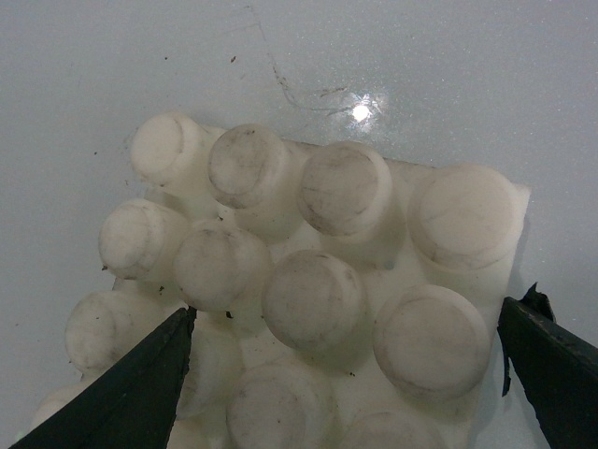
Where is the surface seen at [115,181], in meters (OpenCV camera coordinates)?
(-0.079, -0.020, 0.159)

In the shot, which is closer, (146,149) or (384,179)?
(384,179)

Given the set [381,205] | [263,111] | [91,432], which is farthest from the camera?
[263,111]

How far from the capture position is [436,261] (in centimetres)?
8.7

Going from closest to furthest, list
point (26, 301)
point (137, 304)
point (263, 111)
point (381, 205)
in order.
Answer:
point (381, 205), point (137, 304), point (263, 111), point (26, 301)

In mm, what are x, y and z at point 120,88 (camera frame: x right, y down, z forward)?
(-79, -62, 163)

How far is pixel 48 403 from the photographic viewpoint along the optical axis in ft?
0.378

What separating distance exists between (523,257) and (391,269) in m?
0.040

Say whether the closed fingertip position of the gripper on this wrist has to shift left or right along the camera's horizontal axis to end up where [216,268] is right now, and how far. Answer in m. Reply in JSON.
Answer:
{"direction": "left", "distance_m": 0.031}

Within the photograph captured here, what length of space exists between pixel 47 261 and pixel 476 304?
17.5 centimetres

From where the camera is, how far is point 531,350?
0.281 feet

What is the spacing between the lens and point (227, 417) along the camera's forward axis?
98 mm

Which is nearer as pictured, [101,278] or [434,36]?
[434,36]

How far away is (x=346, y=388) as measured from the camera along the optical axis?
0.101 metres

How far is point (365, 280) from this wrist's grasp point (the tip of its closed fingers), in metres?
0.014

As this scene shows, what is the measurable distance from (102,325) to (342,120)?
10.1 cm

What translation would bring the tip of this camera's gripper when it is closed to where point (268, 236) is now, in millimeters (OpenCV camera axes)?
(-17, -20, 15)

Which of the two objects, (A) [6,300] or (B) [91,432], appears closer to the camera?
(B) [91,432]

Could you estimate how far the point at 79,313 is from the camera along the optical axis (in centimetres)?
11.4

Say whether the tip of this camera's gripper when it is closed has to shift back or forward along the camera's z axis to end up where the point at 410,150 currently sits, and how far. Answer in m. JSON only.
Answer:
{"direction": "forward", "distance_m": 0.019}

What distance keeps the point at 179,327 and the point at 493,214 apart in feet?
0.259

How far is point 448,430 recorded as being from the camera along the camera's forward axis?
9.1 centimetres

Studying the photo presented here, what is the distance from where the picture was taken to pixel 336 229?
0.094 m

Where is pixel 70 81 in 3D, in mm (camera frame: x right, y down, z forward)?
(-109, -70, 175)

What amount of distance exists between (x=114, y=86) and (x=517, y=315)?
0.579 ft

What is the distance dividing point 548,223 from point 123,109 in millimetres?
165

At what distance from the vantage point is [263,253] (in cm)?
11.0
